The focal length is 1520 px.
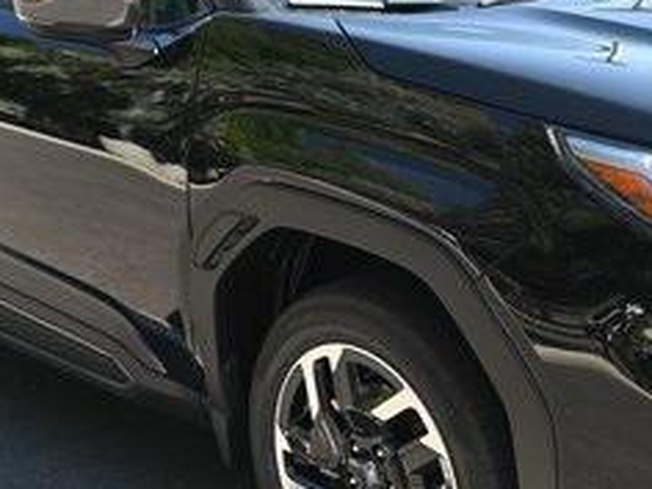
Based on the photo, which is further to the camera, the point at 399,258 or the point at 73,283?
the point at 73,283

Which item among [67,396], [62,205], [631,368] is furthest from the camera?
[67,396]

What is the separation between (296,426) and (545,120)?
990 millimetres

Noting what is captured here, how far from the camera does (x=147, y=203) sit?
3.42 m

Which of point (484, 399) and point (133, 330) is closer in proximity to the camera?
point (484, 399)

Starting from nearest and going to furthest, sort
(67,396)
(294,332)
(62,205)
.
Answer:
(294,332), (62,205), (67,396)

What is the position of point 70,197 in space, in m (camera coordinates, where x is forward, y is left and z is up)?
(3.66, 0.60, 0.11)

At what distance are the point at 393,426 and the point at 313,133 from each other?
59cm

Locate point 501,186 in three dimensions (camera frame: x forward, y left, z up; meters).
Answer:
(2.59, -0.30, 0.10)

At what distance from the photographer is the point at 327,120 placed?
292 centimetres

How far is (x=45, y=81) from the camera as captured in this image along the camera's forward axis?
3692 millimetres

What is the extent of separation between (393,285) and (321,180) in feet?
0.80

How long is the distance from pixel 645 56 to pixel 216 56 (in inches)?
36.4

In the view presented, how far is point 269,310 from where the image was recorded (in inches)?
131

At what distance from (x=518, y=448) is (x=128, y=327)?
1247 millimetres

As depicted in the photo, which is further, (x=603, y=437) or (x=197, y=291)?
(x=197, y=291)

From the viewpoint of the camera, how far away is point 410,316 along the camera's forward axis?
2.84 meters

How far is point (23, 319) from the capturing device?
399 cm

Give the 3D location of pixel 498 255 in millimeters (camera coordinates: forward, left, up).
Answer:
(2589, -296, -19)

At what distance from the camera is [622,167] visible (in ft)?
8.04

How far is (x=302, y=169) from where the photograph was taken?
295 centimetres

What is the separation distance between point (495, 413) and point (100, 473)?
1.74 metres

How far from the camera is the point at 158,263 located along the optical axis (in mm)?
3432
